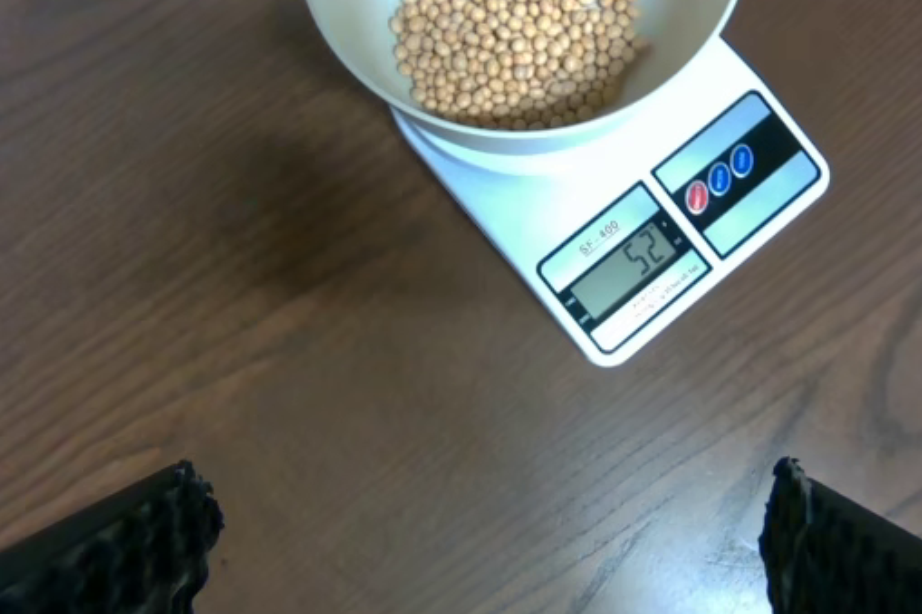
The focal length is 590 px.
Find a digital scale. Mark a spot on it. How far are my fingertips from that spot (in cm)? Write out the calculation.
Where the fingertips would meet: pixel (488, 506), depth ≈ 9.5 cm
Digital scale: pixel (624, 218), depth ≈ 28.6 cm
Ahead = object depth - fingertip depth = 28.6 - 9.5 = 19.1 cm
Right of the fingertips ≈ 6.4 cm
Down from the fingertips ≈ -7.3 cm
Straight-line distance = sqrt(ahead^2 + right^2 + down^2) = sqrt(19.1^2 + 6.4^2 + (-7.3)^2) = 21.4 cm
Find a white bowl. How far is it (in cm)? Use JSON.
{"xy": [357, 26], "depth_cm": 25.0}
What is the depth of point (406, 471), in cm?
29.4
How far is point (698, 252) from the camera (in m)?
0.288
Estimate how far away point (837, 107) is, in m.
0.313
